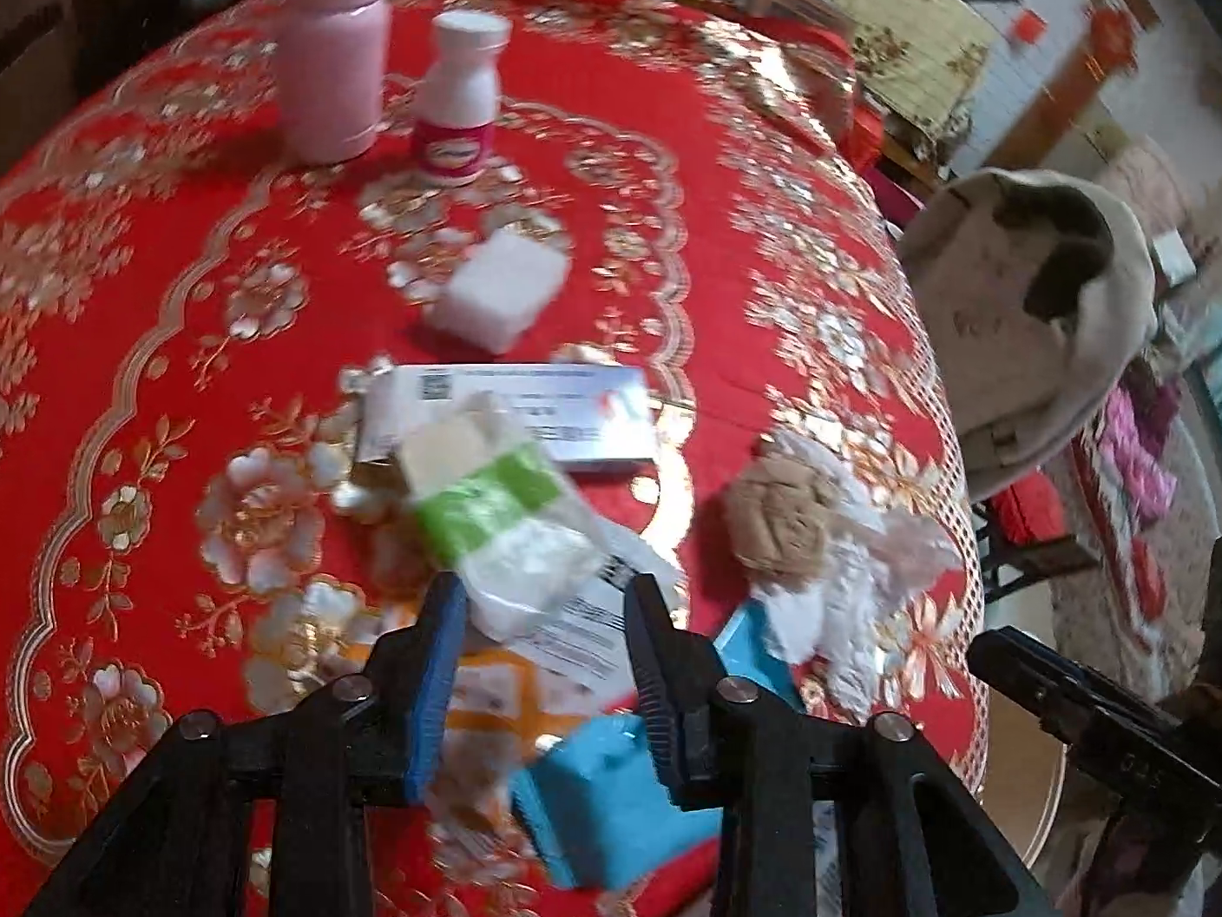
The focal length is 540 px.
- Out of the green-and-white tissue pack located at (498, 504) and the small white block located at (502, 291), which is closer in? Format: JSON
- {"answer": "green-and-white tissue pack"}
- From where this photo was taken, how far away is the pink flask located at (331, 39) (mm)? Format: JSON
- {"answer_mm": 206}
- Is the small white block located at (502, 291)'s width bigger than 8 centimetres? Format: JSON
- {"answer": false}
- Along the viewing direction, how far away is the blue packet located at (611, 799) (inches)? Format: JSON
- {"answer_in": 6.0}
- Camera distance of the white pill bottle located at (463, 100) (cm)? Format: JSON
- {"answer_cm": 24.6}
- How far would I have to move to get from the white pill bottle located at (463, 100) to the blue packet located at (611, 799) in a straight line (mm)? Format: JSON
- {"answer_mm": 334}
